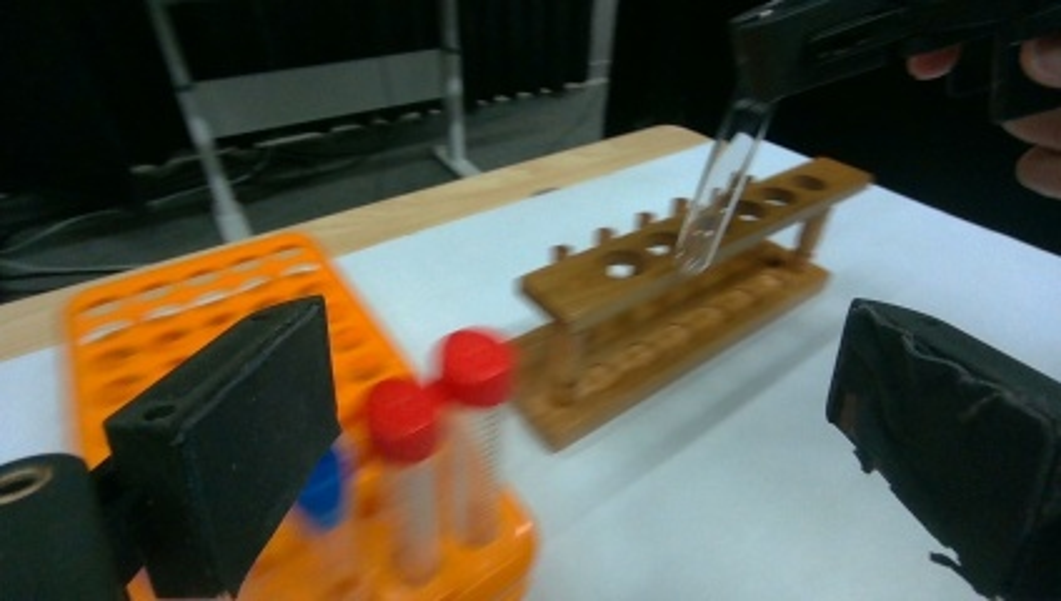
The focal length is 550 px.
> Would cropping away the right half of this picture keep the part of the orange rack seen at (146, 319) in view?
Yes
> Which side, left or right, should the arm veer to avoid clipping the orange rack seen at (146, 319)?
Right
